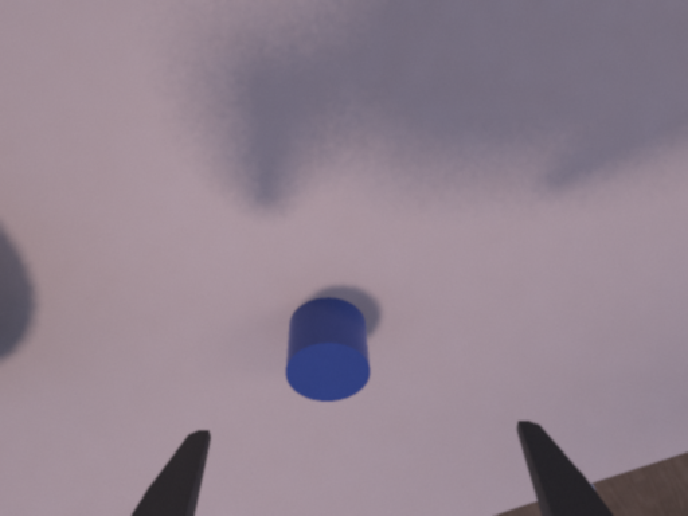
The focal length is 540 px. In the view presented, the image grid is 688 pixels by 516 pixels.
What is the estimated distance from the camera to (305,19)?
163 millimetres

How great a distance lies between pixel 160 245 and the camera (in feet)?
0.683

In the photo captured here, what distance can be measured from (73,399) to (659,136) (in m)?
0.274

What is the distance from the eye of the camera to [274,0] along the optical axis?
16.0 centimetres

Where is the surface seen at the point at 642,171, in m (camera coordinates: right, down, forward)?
(0.110, -0.032, 0.197)

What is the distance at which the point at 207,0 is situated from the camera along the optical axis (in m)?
0.159

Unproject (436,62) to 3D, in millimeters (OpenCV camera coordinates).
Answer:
(30, -63, 172)

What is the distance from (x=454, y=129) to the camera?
0.185 m

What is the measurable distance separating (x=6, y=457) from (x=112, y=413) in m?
0.071

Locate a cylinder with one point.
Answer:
[327,350]

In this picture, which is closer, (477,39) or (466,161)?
(477,39)

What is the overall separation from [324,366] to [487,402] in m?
0.102

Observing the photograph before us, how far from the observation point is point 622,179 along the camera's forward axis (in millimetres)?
198

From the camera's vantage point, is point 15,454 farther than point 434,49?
Yes

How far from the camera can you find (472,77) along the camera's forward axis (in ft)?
0.573

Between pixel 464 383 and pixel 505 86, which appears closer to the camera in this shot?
pixel 505 86

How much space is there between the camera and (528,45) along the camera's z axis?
16.9 centimetres

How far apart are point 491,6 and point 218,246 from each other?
127 millimetres
